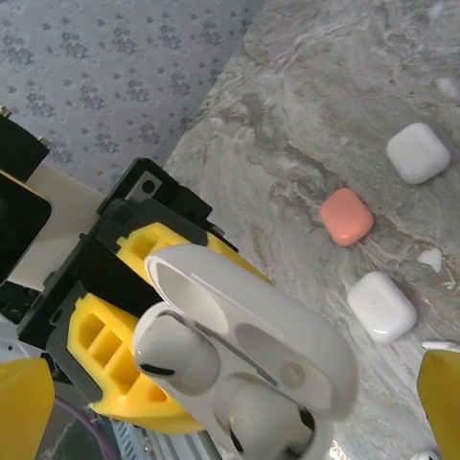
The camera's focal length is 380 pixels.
The longest measurement of the white earbud at (171, 352) is around 2.3cm.
Edge to edge, the white earbud at (171, 352) spans 1.5cm.
The distance of the white charging case at (305, 356) from the white earbud at (171, 352) is about 3.6cm.
